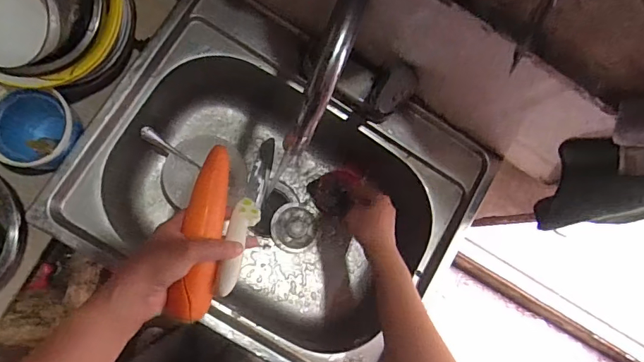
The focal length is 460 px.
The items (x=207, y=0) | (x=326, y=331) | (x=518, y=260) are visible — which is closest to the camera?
(x=207, y=0)

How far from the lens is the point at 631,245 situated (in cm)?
181.7

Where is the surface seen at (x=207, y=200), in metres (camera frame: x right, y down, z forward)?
(-0.115, 0.019, 0.450)

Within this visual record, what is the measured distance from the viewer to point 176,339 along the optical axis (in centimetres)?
112.6

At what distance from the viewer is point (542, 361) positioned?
1.567m

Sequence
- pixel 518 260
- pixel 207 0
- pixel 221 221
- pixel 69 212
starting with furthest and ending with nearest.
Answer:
pixel 518 260 → pixel 207 0 → pixel 69 212 → pixel 221 221

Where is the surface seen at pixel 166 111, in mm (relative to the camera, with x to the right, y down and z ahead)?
(-250, -111, 723)

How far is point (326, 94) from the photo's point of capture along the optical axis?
0.375 metres

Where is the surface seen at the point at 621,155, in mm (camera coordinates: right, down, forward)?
(319, -26, 507)

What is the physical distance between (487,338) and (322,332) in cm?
102.4

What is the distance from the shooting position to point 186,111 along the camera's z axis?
742mm

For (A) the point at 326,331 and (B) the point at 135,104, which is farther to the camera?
(A) the point at 326,331

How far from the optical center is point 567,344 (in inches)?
60.22

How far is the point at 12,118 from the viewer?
574mm

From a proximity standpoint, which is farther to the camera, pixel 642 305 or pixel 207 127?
pixel 642 305

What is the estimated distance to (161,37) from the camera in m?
0.617

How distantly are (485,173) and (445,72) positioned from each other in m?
0.183

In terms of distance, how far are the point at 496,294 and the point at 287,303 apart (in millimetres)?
998

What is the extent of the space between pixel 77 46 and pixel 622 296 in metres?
2.053

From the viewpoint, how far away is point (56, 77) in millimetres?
523

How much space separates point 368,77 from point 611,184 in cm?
32.3

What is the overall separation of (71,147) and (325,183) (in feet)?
1.256

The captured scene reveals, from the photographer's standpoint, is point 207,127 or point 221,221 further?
point 207,127
